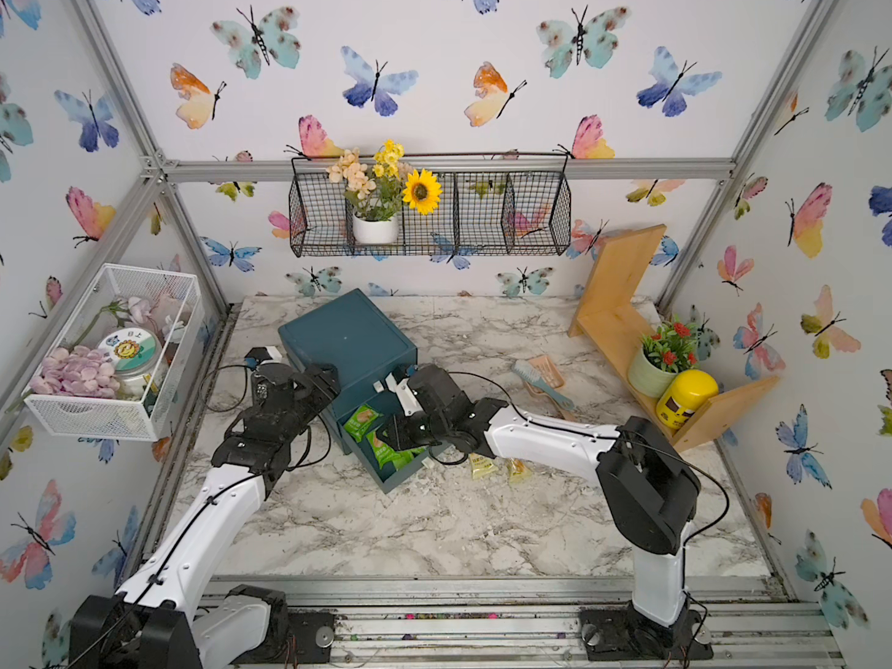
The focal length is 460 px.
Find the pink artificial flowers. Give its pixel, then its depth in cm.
(83, 372), 60.6 cm
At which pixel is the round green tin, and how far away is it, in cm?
(129, 349), 66.7 cm
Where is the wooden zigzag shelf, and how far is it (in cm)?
(605, 315), 110.2 cm
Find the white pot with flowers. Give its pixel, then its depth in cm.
(383, 229), 94.2 cm
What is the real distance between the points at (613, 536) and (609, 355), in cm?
38.3
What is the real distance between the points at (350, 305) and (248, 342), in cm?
38.3
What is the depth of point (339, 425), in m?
0.85
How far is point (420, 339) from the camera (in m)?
1.16
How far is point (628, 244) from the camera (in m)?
0.95
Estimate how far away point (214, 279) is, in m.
1.18
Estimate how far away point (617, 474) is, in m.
0.49
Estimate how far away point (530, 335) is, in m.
1.16
